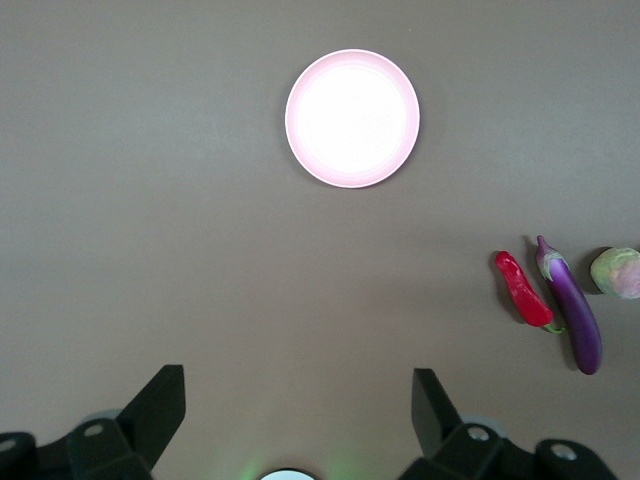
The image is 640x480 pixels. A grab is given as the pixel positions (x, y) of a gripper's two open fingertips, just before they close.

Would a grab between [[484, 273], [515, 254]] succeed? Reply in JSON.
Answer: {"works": false, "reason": "off_balance"}

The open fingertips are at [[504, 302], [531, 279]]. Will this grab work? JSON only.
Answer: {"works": true}

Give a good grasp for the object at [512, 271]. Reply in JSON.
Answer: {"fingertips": [[501, 297], [531, 277]]}

